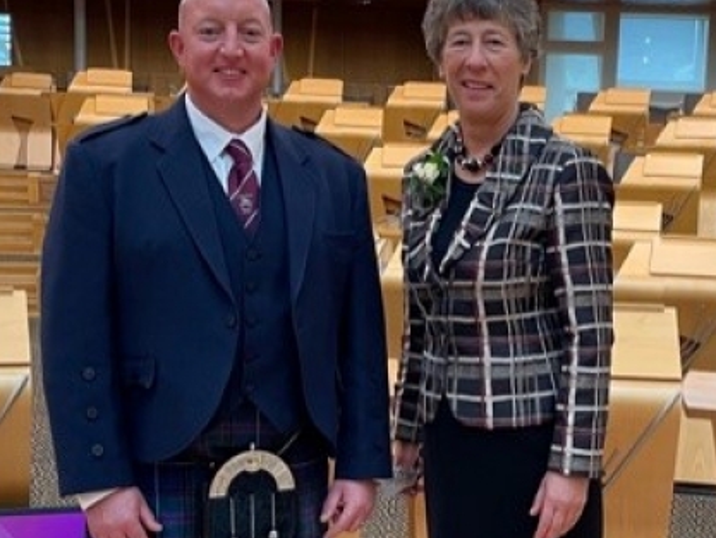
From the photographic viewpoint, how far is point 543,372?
1641 mm

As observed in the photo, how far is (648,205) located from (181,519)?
12.2ft

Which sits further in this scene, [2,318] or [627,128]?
[627,128]

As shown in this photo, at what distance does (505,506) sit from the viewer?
1659 millimetres

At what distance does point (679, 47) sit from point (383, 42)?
3.44 m

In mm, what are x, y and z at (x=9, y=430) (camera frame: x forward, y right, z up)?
(2270, -662, -307)

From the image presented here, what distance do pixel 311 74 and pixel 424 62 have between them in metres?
1.39

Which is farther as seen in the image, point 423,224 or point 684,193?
point 684,193

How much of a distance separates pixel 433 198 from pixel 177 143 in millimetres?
379

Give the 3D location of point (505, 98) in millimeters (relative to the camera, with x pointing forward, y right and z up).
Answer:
(1629, 200, 229)

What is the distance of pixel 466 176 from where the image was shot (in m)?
1.68

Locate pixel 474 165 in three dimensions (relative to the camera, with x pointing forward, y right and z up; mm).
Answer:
(1673, 163, 143)

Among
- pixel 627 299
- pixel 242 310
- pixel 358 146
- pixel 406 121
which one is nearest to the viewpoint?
pixel 242 310

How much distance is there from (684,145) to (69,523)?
5865 mm

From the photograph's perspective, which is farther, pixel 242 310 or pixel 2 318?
pixel 2 318

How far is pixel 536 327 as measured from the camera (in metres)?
1.65

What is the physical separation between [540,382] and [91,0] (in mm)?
12472

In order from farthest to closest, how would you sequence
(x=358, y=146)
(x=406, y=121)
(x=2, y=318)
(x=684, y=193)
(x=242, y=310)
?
(x=406, y=121)
(x=358, y=146)
(x=684, y=193)
(x=2, y=318)
(x=242, y=310)

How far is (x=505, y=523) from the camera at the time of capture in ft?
5.45

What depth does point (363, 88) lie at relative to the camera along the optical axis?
1354 centimetres

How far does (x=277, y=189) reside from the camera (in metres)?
1.56

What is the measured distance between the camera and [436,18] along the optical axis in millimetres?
1651

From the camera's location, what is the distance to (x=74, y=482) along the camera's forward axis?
1.44m
